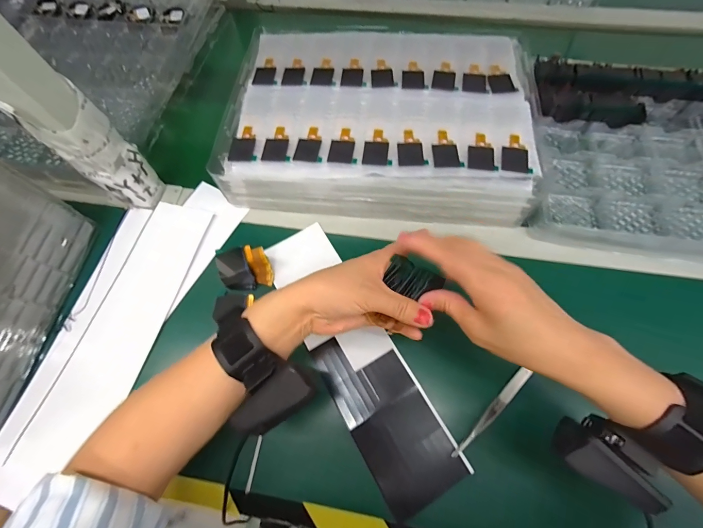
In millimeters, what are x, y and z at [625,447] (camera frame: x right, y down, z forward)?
(186, 124, 219)

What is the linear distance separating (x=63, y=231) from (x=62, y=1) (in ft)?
1.553

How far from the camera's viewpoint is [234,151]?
14.59 inches

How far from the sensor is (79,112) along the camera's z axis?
1.003 feet

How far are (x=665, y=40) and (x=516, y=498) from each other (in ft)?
3.238

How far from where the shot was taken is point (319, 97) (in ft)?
1.321

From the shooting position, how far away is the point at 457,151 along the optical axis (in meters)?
0.354

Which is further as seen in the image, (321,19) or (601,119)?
(321,19)

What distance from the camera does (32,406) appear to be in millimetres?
338

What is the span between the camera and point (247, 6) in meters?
0.602

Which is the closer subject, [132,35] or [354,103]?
[354,103]

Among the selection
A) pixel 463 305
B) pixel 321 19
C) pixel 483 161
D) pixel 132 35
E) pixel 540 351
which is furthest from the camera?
pixel 321 19

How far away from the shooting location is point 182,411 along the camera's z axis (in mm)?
245

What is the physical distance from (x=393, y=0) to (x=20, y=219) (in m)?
0.647

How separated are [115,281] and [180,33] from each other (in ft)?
1.317

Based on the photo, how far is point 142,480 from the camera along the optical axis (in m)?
0.236

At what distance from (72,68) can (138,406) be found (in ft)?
1.861

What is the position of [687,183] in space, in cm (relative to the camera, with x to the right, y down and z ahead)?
(42.6, -10.2, 40.9)

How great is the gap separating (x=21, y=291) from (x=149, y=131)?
0.869ft

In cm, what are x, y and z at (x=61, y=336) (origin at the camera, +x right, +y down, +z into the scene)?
(-33.3, 8.3, 37.0)

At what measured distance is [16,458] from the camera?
0.327 meters

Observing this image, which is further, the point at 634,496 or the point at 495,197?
the point at 495,197

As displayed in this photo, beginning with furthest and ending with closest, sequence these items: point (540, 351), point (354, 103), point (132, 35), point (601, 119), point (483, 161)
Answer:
point (132, 35) → point (601, 119) → point (354, 103) → point (483, 161) → point (540, 351)
